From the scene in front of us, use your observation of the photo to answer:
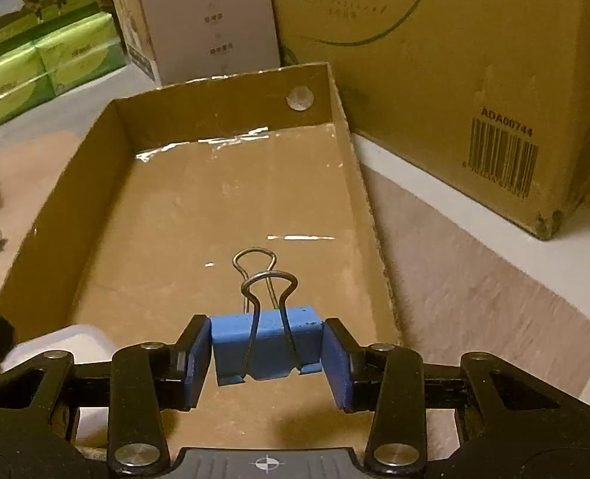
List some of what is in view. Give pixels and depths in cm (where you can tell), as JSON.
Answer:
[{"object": "tray", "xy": [209, 109], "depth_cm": 39.6}, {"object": "large cardboard box", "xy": [445, 21], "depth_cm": 25.2}, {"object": "white box", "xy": [61, 345]}, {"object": "blue binder clip", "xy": [268, 342], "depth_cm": 13.0}]

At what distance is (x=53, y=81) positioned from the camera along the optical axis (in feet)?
1.894

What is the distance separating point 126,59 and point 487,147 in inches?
23.40

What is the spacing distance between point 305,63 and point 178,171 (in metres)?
0.150

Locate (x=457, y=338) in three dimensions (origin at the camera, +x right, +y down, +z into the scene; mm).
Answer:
(93, 57, 237)

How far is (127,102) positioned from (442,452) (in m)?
0.378

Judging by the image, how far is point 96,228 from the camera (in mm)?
330

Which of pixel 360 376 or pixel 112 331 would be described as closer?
pixel 360 376

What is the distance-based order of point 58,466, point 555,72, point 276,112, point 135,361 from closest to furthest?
point 58,466 → point 135,361 → point 555,72 → point 276,112

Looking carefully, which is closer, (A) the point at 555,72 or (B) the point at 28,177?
(A) the point at 555,72

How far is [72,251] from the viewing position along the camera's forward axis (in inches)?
11.50

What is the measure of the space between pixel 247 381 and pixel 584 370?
19.5cm

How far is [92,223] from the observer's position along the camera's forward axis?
1.069ft

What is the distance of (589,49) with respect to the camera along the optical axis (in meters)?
0.188

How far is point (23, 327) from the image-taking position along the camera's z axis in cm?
22.3

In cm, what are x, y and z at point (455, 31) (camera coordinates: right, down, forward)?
(10.6, -13.2, 24.9)

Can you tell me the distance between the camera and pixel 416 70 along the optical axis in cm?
29.8

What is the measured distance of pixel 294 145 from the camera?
39.4 centimetres
